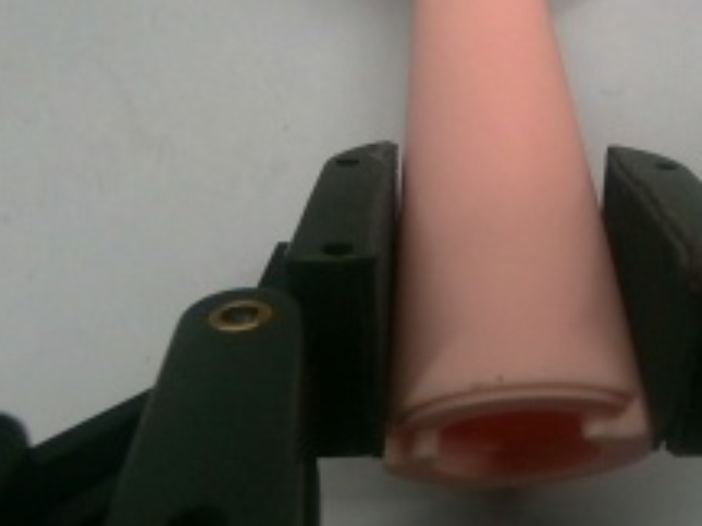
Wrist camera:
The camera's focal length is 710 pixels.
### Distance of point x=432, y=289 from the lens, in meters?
0.084 m

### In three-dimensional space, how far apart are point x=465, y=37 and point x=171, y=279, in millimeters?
65 mm

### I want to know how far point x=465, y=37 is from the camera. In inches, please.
4.0 in

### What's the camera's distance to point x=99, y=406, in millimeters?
121 mm

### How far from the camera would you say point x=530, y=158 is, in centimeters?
8.9 cm

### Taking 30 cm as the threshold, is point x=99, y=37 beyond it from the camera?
no

